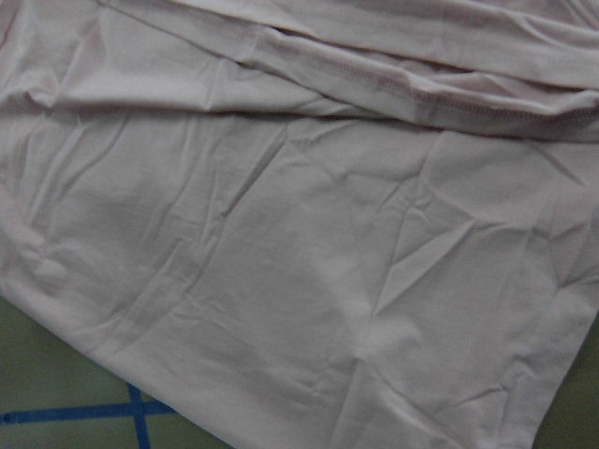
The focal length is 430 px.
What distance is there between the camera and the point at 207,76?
0.292 meters

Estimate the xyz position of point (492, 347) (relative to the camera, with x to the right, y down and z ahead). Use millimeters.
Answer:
(109, 71, 246)

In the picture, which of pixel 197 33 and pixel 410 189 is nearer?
pixel 410 189

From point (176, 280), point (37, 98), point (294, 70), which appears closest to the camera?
point (294, 70)

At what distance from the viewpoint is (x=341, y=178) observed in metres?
0.268

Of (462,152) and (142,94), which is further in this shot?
(142,94)

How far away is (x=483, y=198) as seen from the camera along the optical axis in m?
0.246

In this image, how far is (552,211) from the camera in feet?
0.772

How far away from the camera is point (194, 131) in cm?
29.7

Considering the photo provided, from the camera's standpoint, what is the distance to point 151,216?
1.015ft

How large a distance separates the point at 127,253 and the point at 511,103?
270 mm

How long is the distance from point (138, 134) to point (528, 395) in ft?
0.981

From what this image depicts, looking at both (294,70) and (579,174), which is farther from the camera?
(294,70)

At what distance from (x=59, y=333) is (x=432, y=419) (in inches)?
10.84

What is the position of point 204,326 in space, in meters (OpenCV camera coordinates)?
(-0.066, 0.071, 0.297)

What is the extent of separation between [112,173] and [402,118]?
210 mm

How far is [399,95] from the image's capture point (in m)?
0.256

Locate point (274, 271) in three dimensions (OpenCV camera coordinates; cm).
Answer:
(-1.7, 3.2, 28.3)

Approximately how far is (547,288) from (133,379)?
0.277 metres

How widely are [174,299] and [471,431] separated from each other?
8.11 inches

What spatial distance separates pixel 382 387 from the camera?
0.263 metres

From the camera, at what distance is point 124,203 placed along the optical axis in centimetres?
31.6

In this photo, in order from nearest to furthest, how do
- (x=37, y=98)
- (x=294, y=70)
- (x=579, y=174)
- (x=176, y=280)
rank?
(x=579, y=174)
(x=294, y=70)
(x=176, y=280)
(x=37, y=98)
